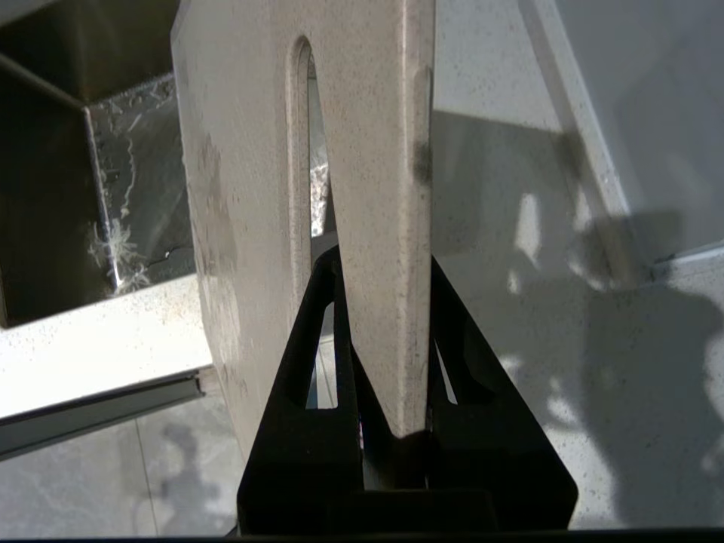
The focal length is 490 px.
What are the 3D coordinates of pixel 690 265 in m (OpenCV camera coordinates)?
(0.260, -0.005, 0.404)

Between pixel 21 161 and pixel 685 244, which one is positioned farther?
pixel 21 161

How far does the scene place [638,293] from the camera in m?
0.441

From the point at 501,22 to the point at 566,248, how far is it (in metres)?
0.233

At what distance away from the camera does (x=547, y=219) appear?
1.519 feet

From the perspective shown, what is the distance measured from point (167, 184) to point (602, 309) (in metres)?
0.683

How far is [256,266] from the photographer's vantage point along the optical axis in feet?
0.581

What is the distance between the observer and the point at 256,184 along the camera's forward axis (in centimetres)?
16.2

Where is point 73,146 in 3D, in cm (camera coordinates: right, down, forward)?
(-50.4, -21.8, 80.6)

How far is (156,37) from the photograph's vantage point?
71.8cm

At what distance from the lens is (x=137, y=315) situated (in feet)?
1.685

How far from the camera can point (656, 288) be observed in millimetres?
439

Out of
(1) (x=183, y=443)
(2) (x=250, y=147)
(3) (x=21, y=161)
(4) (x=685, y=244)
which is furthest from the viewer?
(1) (x=183, y=443)

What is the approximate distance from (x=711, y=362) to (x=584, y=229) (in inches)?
5.88

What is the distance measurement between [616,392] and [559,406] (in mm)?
49

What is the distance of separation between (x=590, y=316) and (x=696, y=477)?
0.496ft

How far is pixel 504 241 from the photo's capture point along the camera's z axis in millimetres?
467

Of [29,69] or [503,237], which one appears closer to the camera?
[503,237]

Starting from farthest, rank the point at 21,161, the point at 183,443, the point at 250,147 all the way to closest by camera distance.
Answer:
1. the point at 183,443
2. the point at 21,161
3. the point at 250,147

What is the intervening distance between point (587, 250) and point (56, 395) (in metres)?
0.570

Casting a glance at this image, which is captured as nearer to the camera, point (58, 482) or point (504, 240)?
point (504, 240)

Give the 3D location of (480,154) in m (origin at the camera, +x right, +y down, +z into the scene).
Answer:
(0.113, -0.114, 0.482)

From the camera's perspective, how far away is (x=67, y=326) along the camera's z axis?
1.732ft
